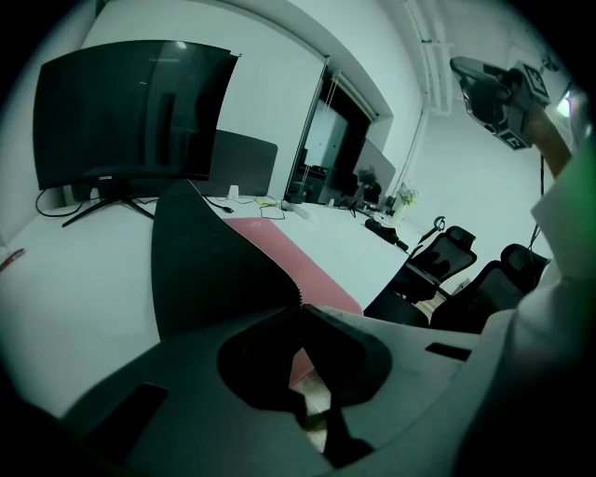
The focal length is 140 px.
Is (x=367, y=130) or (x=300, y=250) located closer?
(x=300, y=250)

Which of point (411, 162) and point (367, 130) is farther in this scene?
point (411, 162)

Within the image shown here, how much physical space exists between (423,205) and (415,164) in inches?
29.56

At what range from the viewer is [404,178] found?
1.90 metres

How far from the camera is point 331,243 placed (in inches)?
18.08

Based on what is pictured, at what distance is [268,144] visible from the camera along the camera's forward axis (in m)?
0.52

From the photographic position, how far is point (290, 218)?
0.55 m

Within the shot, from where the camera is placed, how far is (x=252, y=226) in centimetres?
39.8

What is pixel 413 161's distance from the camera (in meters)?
1.79

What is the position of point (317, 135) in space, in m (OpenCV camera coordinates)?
(0.167, -0.840, 1.013)

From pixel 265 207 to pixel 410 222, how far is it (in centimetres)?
270.2

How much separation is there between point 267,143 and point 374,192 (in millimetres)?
907

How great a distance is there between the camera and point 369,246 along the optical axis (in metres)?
0.54

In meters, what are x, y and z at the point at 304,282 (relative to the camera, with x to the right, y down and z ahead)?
(0.016, 0.090, 0.265)

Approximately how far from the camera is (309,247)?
0.40 metres

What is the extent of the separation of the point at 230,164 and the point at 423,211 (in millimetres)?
2885

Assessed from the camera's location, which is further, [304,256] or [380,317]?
[380,317]
